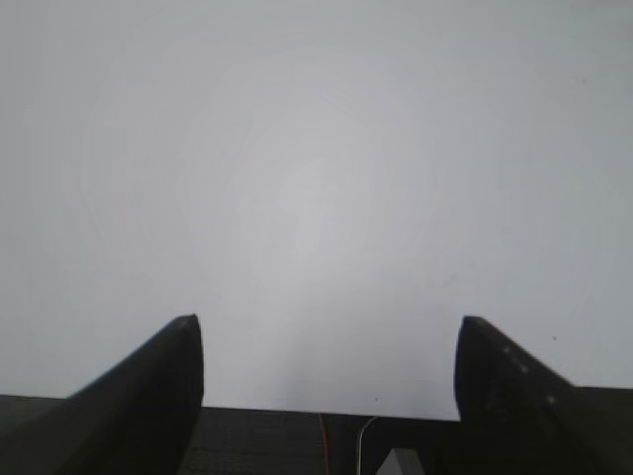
The spot at pixel [458, 48] has a depth from the camera of 331mm.
The depth of the spot at pixel [407, 33] minus the depth of the spot at pixel [551, 316] comes out to 57mm.
The straight-line distance between the spot at pixel [551, 316] and the spot at pixel [458, 48] is 183mm.
